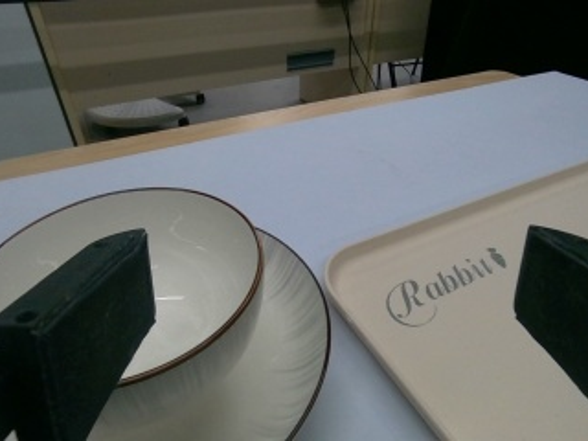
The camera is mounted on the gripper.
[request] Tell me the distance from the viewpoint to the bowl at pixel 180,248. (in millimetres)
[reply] 201
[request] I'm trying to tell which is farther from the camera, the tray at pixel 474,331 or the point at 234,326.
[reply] tray at pixel 474,331
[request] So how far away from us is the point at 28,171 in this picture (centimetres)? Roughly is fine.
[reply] 41
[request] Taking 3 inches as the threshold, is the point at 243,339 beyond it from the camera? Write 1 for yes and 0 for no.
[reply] 1
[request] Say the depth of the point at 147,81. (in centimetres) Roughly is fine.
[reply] 128
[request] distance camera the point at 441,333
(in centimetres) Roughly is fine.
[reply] 22
